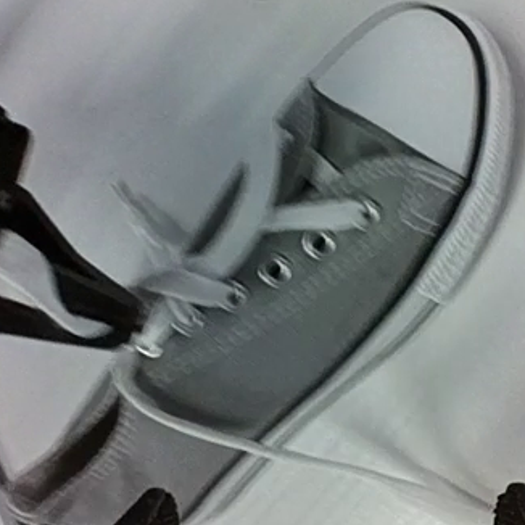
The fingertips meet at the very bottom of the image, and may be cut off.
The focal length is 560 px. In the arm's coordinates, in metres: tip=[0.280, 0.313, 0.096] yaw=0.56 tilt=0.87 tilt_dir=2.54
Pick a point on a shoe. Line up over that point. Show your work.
Shoe: at (355, 214)
Spot straight below the gripper: (466, 458)
Gap right in the image ~ -0.020 m
Gap up in the image ~ 0.077 m
Image right, in the arm's axes = (cos(yaw), sin(yaw)) = (cos(0.56), sin(0.56)) = (0.847, 0.531)
Image up, in the arm's axes = (-sin(yaw), cos(yaw)) = (-0.531, 0.847)
Move = gap right * image right + gap up * image up = -0.020 * (0.847, 0.531) + 0.077 * (-0.531, 0.847) = (-0.058, 0.055) m
New position = tip + move = (0.280, 0.313) + (-0.058, 0.055) = (0.222, 0.368) m
Length of the move = sqrt((-0.058)**2 + 0.055**2) = 0.080 m
Lined up before the move (within 0.02 m)? 0.080 >= 0.02, so no
